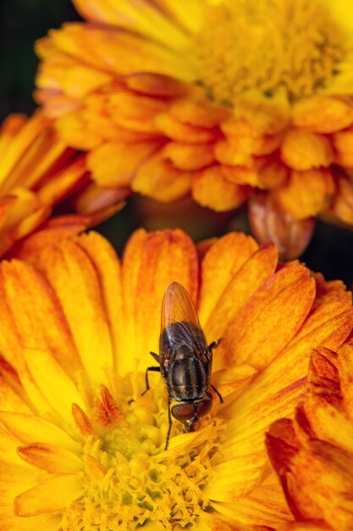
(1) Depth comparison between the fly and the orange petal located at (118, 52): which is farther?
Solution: the orange petal
